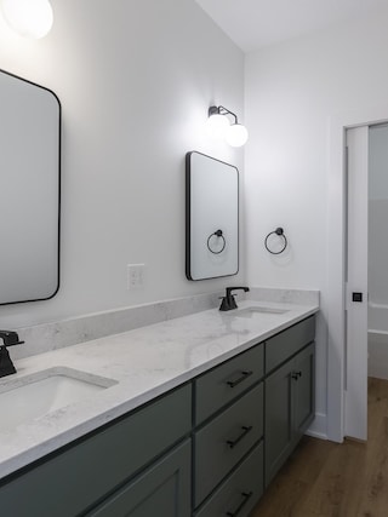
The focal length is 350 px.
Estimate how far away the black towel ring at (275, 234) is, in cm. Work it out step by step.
Endpoints: (277, 227), (277, 255)
True size ~ 19.7 cm
Size in the image = 255 - 227 = 28 px
Depth = focal length * true size / size in the image = 350 * 19.7 / 28 = 246.2 cm
